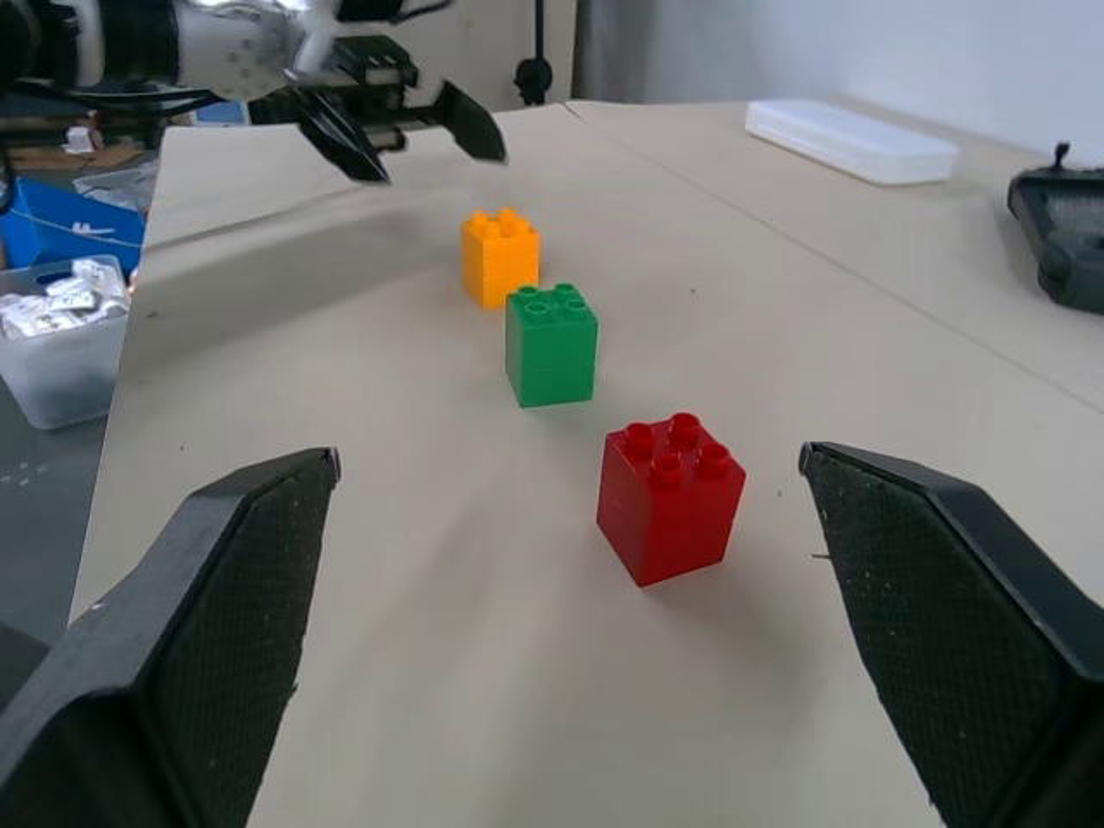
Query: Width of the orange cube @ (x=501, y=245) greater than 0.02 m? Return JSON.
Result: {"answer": true}
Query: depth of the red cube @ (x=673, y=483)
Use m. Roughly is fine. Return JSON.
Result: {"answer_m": 0.19}
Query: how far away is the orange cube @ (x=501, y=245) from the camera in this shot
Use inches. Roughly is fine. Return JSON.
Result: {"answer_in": 13}
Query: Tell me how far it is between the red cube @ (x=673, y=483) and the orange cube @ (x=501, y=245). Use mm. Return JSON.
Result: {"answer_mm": 186}
